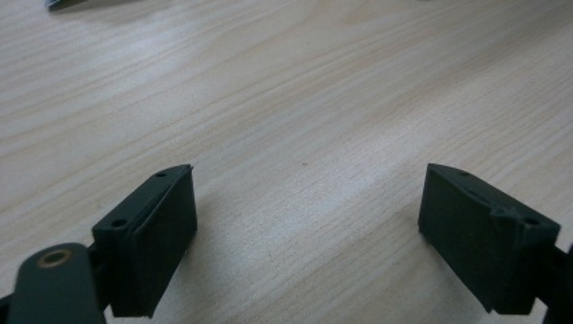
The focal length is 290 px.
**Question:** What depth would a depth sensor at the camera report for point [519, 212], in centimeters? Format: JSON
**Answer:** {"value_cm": 6.2}

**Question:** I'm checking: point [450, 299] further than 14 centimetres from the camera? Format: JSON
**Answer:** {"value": false}

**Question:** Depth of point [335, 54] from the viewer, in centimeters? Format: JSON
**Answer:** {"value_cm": 14.6}

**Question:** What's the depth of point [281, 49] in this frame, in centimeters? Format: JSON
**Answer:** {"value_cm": 14.7}

